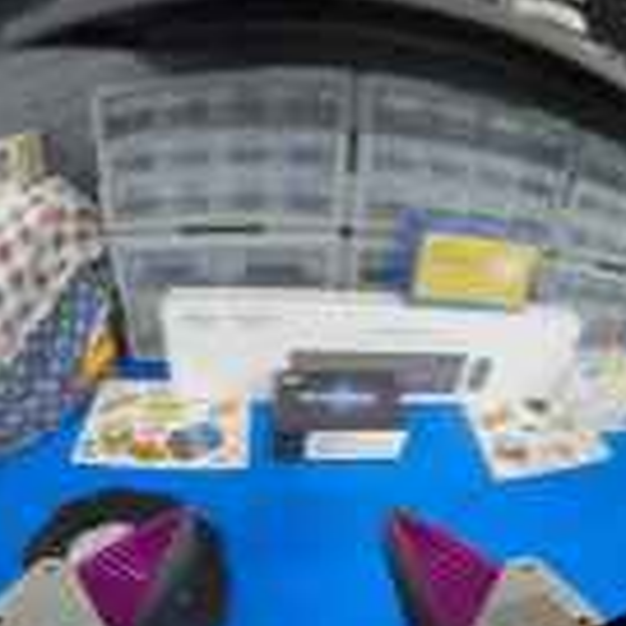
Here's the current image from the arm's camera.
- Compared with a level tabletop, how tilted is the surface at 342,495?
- 0°
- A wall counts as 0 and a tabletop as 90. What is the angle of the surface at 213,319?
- 5°
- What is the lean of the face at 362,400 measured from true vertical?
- 87°
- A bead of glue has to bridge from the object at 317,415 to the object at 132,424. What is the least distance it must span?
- 1.2 inches
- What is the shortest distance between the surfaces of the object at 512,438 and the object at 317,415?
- 4.4 inches
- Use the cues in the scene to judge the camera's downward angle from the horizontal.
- 30°
